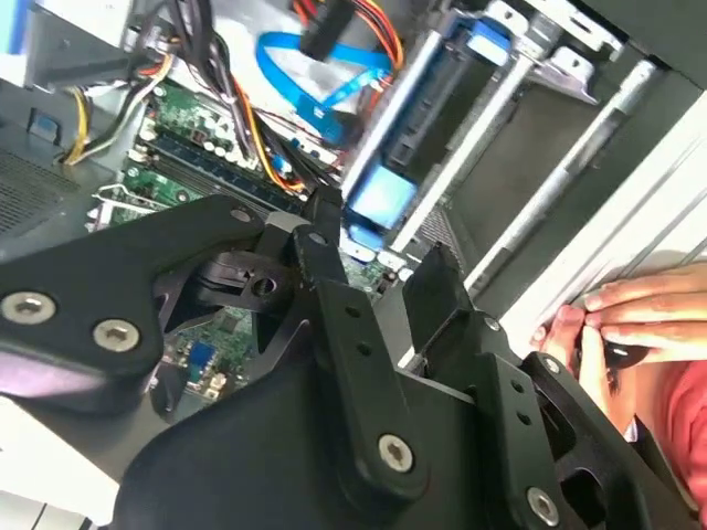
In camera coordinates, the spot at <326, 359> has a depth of 76 millimetres.
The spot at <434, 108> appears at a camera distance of 199 millimetres.
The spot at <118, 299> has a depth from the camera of 68 millimetres.
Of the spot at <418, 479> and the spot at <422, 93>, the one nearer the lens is the spot at <418, 479>.
